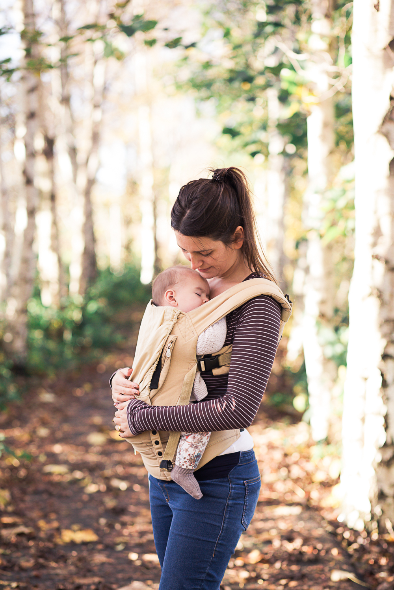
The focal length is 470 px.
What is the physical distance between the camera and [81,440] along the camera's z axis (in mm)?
5340

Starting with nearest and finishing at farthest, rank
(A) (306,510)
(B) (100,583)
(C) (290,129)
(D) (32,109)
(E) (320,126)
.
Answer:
(B) (100,583) → (A) (306,510) → (E) (320,126) → (C) (290,129) → (D) (32,109)

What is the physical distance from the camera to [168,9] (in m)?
12.2

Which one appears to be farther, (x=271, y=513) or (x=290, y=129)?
(x=290, y=129)

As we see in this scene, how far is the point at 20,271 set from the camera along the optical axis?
668cm

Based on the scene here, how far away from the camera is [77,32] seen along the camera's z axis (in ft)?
14.4

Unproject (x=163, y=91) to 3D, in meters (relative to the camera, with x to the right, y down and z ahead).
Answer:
(-0.79, -4.80, 10.96)

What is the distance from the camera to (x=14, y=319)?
263 inches

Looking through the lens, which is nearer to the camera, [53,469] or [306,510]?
[306,510]

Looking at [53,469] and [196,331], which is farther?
[53,469]

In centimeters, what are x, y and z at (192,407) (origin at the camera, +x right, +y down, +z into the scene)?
(-1, 34, 141)

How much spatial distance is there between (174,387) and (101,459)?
12.3 feet

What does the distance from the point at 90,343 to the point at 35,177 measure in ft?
11.5

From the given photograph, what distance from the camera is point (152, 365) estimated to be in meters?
1.53

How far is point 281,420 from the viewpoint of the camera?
5.88 meters

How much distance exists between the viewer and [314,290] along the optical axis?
15.2ft

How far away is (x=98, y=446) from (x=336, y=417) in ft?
8.52

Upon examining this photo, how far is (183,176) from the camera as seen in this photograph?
27281 mm

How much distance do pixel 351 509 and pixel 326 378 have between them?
1.56m

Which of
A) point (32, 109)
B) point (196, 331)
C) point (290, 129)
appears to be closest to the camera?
point (196, 331)

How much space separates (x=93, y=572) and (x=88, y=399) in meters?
4.06

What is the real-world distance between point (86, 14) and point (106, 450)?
425 inches

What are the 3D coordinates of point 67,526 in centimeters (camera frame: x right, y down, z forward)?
(-98, 175, 353)
